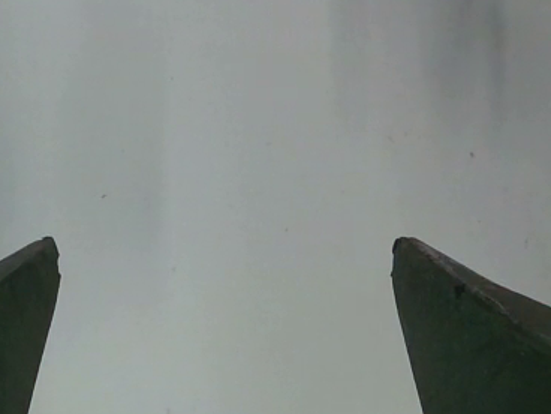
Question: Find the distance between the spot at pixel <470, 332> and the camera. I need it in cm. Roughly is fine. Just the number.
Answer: 11

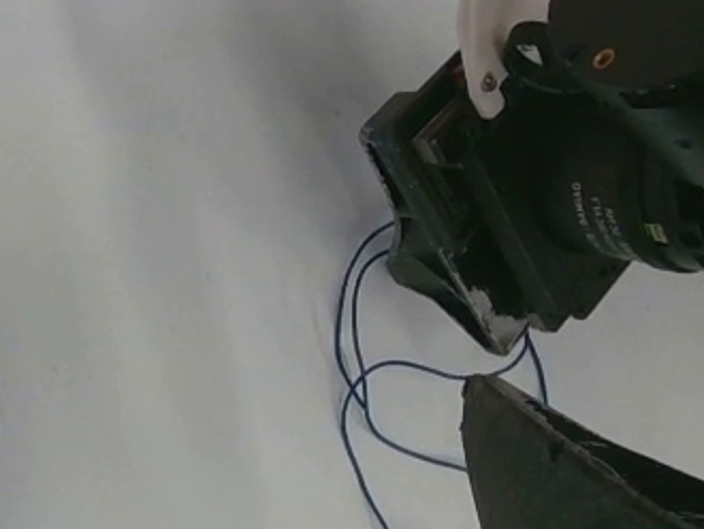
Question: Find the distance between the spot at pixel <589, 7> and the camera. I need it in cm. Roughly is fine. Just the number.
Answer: 17

